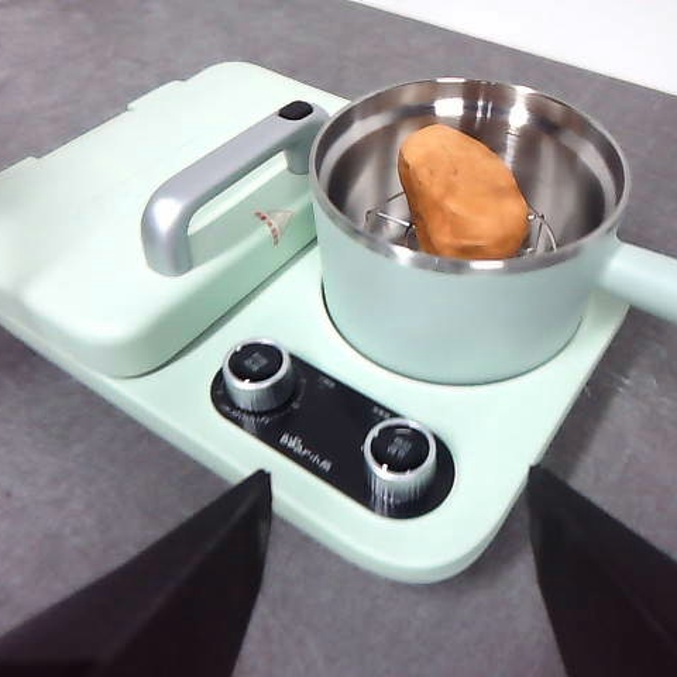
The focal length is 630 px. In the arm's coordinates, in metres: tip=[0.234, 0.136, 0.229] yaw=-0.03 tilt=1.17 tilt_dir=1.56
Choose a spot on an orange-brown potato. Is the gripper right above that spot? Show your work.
Orange-brown potato: pixel (463, 191)
Spot straight below the gripper: below the image
Gap right in the image: about 0.029 m
Gap up in the image: about 0.205 m
Image right, in the arm's axes = (cos(yaw), sin(yaw)) = (cos(-0.03), sin(-0.03)) = (1.000, -0.030)
Image up, in the arm's axes = (-sin(yaw), cos(yaw)) = (0.030, 1.000)
Move = gap right * image right + gap up * image up = 0.029 * (1.000, -0.030) + 0.205 * (0.030, 1.000) = (0.035, 0.204) m
Goal = tip + move = (0.234, 0.136) + (0.035, 0.204) = (0.269, 0.340) m
Length of the move = sqrt(0.035^2 + 0.204^2) = 0.207 m
Lined up (within 0.02 m)? 0.207 >= 0.02, so no
